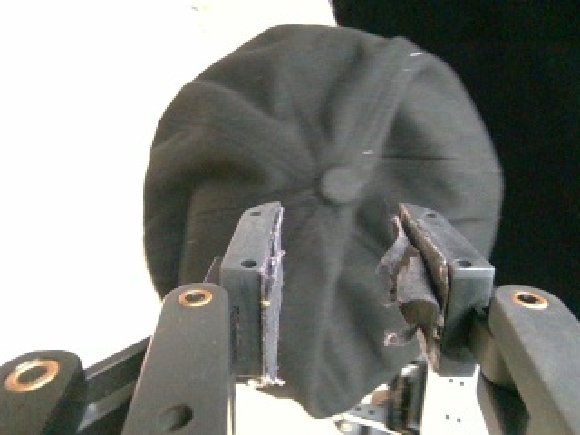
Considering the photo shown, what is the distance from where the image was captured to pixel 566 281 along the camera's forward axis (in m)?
1.039

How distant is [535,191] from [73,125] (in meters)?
1.119

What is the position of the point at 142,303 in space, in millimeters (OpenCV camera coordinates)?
(-131, 77, 355)

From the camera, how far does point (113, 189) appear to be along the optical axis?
1.188ft

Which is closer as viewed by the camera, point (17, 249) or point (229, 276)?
point (229, 276)

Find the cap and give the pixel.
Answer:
[321,136]

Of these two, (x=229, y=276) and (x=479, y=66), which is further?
(x=479, y=66)

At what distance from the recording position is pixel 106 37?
387 mm

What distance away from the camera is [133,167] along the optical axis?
0.378 metres

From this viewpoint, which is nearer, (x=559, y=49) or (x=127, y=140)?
(x=127, y=140)

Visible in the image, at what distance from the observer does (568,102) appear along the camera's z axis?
3.131ft

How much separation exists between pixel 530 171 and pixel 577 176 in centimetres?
11.5

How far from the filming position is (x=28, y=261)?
309mm

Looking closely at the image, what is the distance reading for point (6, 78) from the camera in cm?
32.6

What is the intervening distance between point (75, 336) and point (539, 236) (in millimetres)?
1152

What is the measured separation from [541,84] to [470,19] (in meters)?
0.297

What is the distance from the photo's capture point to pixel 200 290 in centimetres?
7.3

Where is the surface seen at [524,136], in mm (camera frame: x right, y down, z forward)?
(646, -222, 1050)
